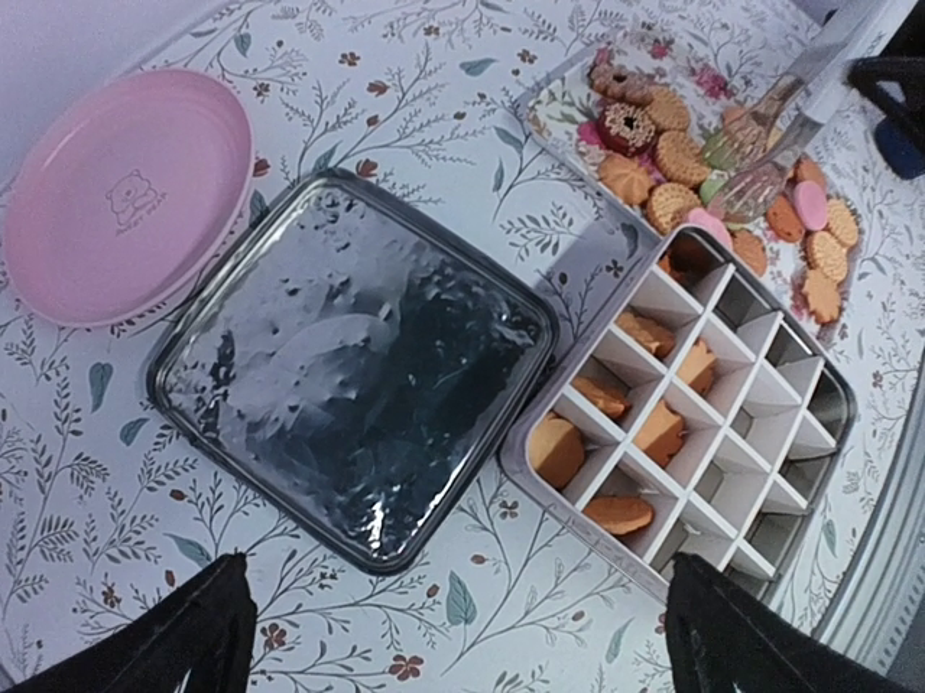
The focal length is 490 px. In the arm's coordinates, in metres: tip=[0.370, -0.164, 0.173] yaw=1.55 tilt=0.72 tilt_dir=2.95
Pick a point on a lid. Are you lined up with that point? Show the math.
Lid: at (351, 364)
Going straight down, the gripper lands at: (417, 515)
Gap right in the picture ≈ -0.037 m
Gap up in the picture ≈ 0.083 m
Picture right, in the arm's axes = (cos(yaw), sin(yaw)) = (cos(1.55), sin(1.55)) = (0.021, 1.000)
Picture up, in the arm's axes = (-sin(yaw), cos(yaw)) = (-1.000, 0.021)
Move = gap right × picture right + gap up × picture up = -0.037 × (0.021, 1.000) + 0.083 × (-1.000, 0.021) = (-0.084, -0.035) m
New position = tip + move = (0.370, -0.164) + (-0.084, -0.035) = (0.286, -0.199) m
Length of the move = √((-0.084)² + (-0.035)²) = 0.091 m
Lined up (within 0.02 m)? 0.091 ≥ 0.02, so no
